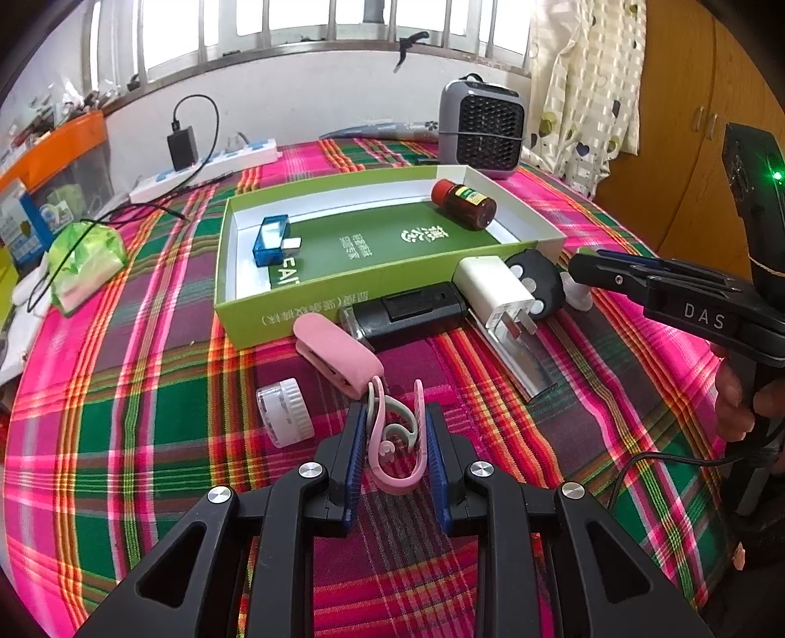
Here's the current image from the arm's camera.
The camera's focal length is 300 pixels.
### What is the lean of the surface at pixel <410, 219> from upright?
Approx. 90 degrees

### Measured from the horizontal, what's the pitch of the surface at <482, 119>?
Approx. 84 degrees

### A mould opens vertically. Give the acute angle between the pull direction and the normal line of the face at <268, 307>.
Approx. 86 degrees

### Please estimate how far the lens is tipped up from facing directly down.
Approx. 43 degrees

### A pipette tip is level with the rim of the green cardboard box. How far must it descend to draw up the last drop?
Approx. 0.034 m

